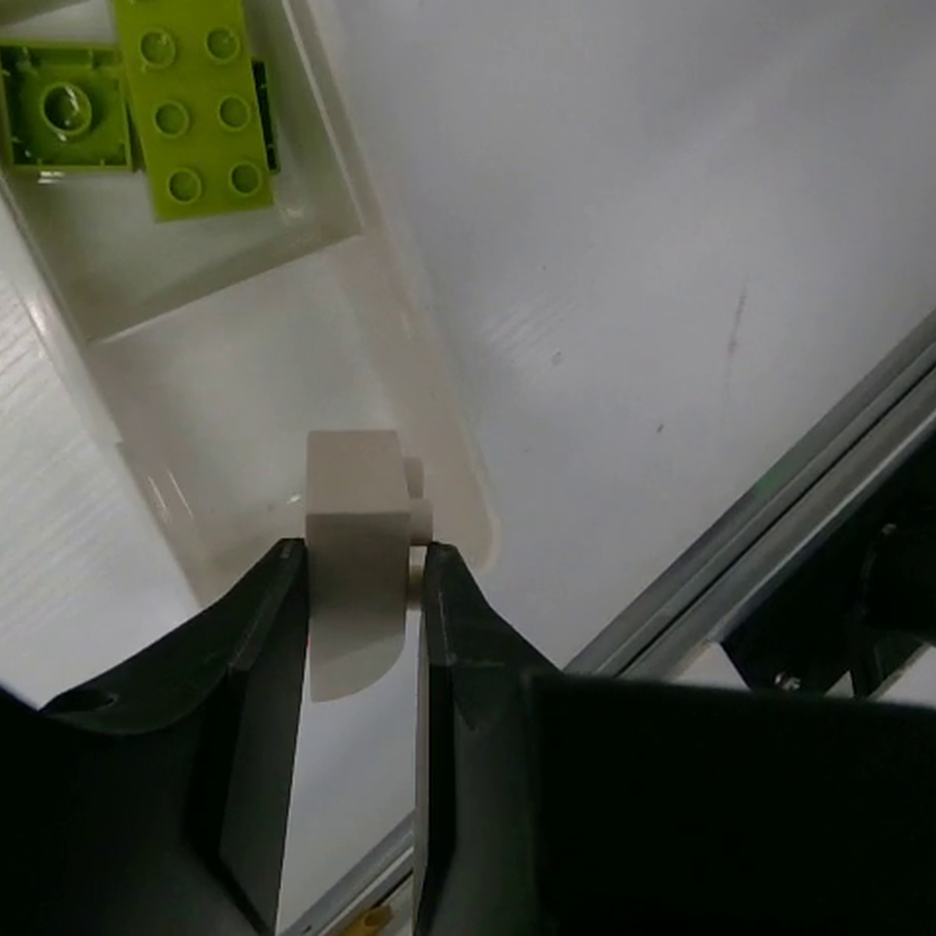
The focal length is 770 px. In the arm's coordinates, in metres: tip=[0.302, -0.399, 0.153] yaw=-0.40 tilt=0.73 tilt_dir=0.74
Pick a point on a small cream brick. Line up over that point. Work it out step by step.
Small cream brick: pixel (351, 511)
Going straight down, the gripper lands at: (349, 560)
Error right in the image ≈ -0.004 m
Error up in the image ≈ 0.014 m
Image right, in the arm's axes = (cos(yaw), sin(yaw)) = (cos(-0.40), sin(-0.40)) = (0.921, -0.389)
Image up, in the arm's axes = (-sin(yaw), cos(yaw)) = (0.389, 0.921)
Move = error right × image right + error up × image up = -0.004 × (0.921, -0.389) + 0.014 × (0.389, 0.921) = (0.002, 0.014) m
New position = tip + move = (0.302, -0.399) + (0.002, 0.014) = (0.304, -0.385) m
Length of the move = √(0.002² + 0.014²) = 0.014 m
Lined up already (within 0.02 m)? 0.014 < 0.02, so yes
